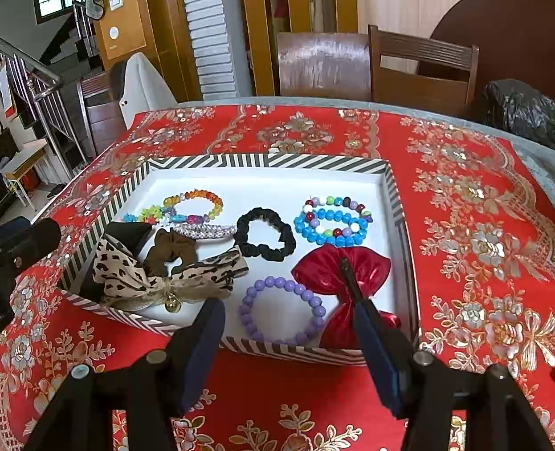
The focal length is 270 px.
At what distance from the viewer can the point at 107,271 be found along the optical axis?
0.202 meters

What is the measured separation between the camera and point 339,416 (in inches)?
5.94

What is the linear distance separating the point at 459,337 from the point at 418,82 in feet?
2.756

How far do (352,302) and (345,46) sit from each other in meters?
0.905

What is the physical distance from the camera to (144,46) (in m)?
0.910

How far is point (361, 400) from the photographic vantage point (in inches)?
6.18

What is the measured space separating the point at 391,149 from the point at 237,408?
1.287ft

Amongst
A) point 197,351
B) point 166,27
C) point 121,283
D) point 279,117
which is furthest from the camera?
point 166,27

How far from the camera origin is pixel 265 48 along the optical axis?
0.922m

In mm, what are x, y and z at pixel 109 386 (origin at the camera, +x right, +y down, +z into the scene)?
(-53, 49, 61)

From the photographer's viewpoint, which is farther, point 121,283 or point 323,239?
point 323,239

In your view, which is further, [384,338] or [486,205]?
[486,205]

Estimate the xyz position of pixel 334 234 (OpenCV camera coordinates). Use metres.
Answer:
(0.055, 0.009, 0.262)

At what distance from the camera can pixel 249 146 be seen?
0.427m

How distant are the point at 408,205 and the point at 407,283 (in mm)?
134

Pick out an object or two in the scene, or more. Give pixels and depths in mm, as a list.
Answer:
- leopard bow (152, 281): 219 mm
- rhinestone clip (206, 230): 282 mm
- striped-rim white tray (263, 161): 332 mm

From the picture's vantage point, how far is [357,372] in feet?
0.568

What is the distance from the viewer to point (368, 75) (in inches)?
31.38
